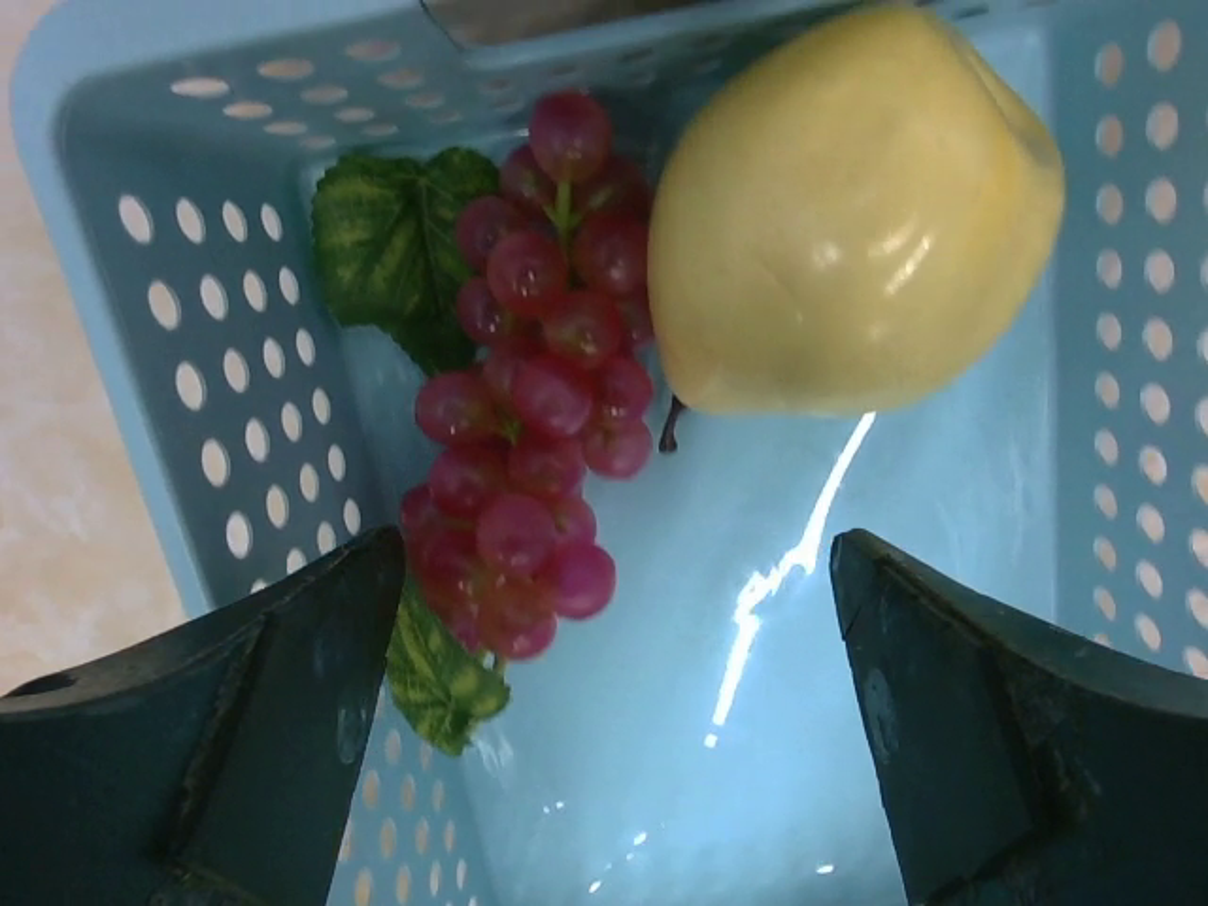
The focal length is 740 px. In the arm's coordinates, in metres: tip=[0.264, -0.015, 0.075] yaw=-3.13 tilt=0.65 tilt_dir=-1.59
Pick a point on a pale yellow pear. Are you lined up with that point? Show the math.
Pale yellow pear: pixel (850, 218)
Spot straight below the gripper: (617, 474)
Gap right in the picture ≈ 0.040 m
Gap up in the picture ≈ 0.063 m
Picture right, in the arm's axes = (cos(yaw), sin(yaw)) = (cos(-3.13), sin(-3.13)) = (-1.000, -0.012)
Picture up, in the arm's axes = (-sin(yaw), cos(yaw)) = (0.012, -1.000)
Move = gap right * picture right + gap up * picture up = 0.040 * (-1.000, -0.012) + 0.063 * (0.012, -1.000) = (-0.039, -0.063) m
New position = tip + move = (0.264, -0.015) + (-0.039, -0.063) = (0.225, -0.078) m
Distance to move = sqrt((-0.039)^2 + (-0.063)^2) = 0.074 m
Lined up (within 0.02 m)? 0.074 >= 0.02, so no
